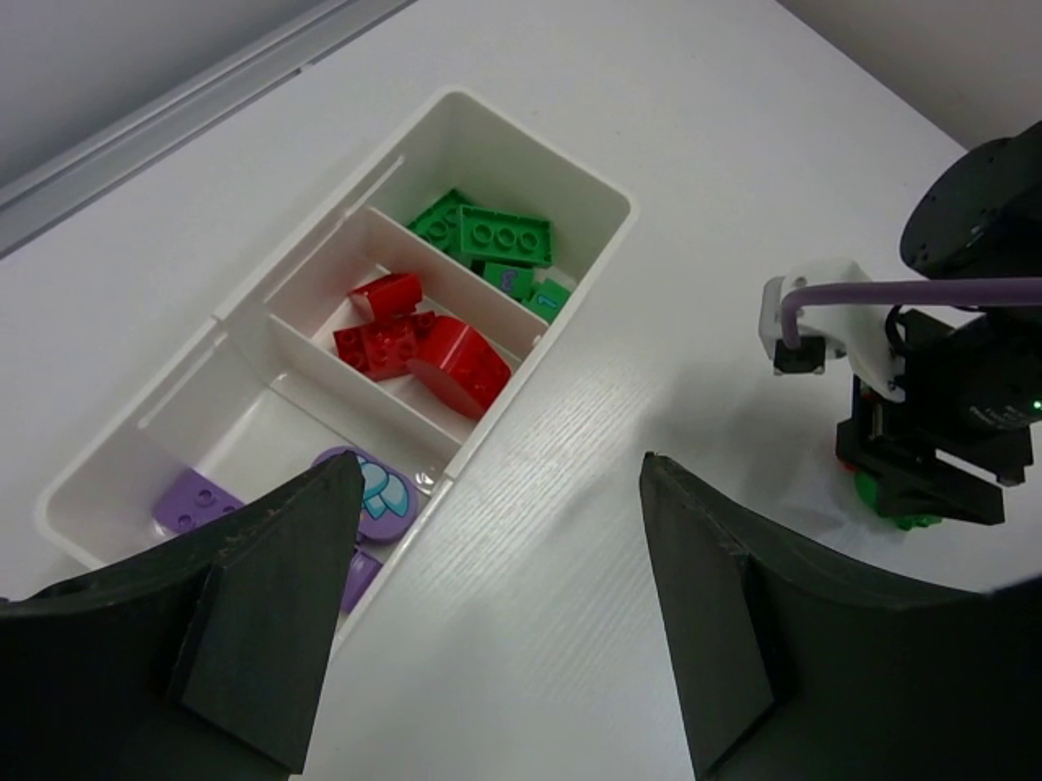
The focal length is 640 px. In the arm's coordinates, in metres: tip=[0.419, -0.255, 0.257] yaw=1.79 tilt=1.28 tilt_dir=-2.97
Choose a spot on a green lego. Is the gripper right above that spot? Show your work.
Green lego: pixel (515, 239)
Going straight down, the gripper lands at: (454, 585)
Gap right in the image ≈ 0.028 m
Gap up in the image ≈ 0.206 m
Image right, in the arm's axes = (cos(yaw), sin(yaw)) = (cos(1.79), sin(1.79)) = (-0.217, 0.976)
Image up, in the arm's axes = (-sin(yaw), cos(yaw)) = (-0.976, -0.217)
Move = gap right × image right + gap up × image up = 0.028 × (-0.217, 0.976) + 0.206 × (-0.976, -0.217) = (-0.207, -0.017) m
Goal = tip + move = (0.419, -0.255) + (-0.207, -0.017) = (0.212, -0.272) m
Length of the move = √((-0.207)² + (-0.017)²) = 0.208 m
Lined up (within 0.02 m)? 0.208 ≥ 0.02, so no
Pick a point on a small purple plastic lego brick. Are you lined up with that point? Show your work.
Small purple plastic lego brick: pixel (192, 503)
Going straight down, the gripper lands at: (454, 585)
Gap right in the image ≈ -0.144 m
Gap up in the image ≈ 0.038 m
Image right, in the arm's axes = (cos(yaw), sin(yaw)) = (cos(1.79), sin(1.79)) = (-0.217, 0.976)
Image up, in the arm's axes = (-sin(yaw), cos(yaw)) = (-0.976, -0.217)
Move = gap right × image right + gap up × image up = -0.144 × (-0.217, 0.976) + 0.038 × (-0.976, -0.217) = (-0.006, -0.149) m
Goal = tip + move = (0.419, -0.255) + (-0.006, -0.149) = (0.413, -0.404) m
Length of the move = √((-0.006)² + (-0.149)²) = 0.149 m
Lined up (within 0.02 m)? 0.149 ≥ 0.02, so no
